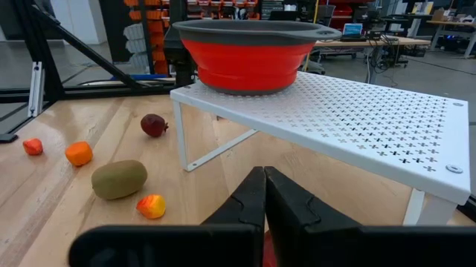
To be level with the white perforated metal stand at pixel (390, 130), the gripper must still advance 11.7 centimeters.
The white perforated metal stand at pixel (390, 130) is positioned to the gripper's right.
